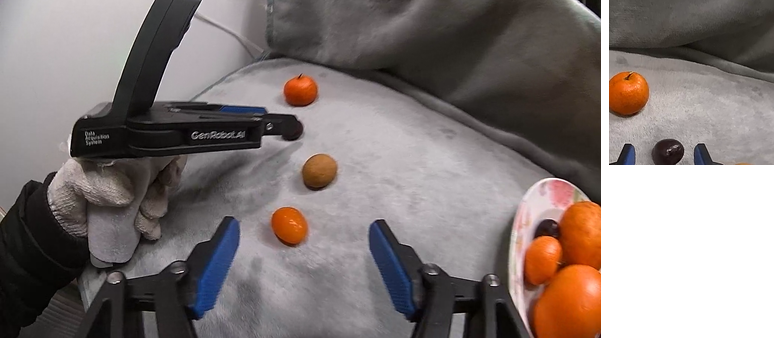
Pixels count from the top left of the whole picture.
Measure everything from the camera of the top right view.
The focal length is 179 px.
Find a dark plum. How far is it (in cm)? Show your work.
Pixel: (667, 153)
Endpoints: (655, 164), (678, 141)
Apparent size = sqrt((678 - 655)^2 + (164 - 141)^2) = 33 px
Real size: about 2.6 cm
Depth = focal length * real size / apparent size = 179 * 2.6 / 33 = 14.1 cm
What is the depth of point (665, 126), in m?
0.162
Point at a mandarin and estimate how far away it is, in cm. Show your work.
Pixel: (627, 93)
Endpoints: (626, 71), (626, 116)
Apparent size = 116 - 71 = 45 px
Real size: about 4.0 cm
Depth = focal length * real size / apparent size = 179 * 4.0 / 45 = 15.9 cm
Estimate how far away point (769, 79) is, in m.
0.269
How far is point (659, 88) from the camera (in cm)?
19.2
